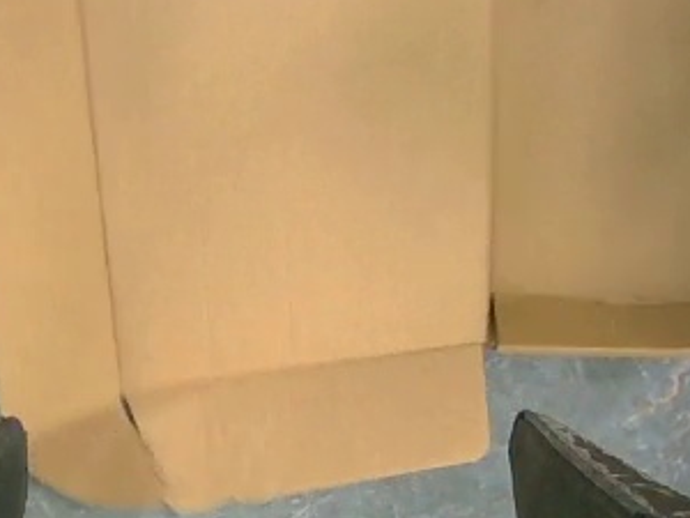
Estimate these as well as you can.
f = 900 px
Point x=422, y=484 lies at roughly 50.3cm from the camera.
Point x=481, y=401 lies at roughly 42.5cm from the camera.
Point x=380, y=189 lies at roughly 40.2cm from the camera.
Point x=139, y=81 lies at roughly 35.7cm from the camera.
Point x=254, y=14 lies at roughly 36.8cm from the camera.
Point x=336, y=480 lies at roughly 40.4cm from the camera.
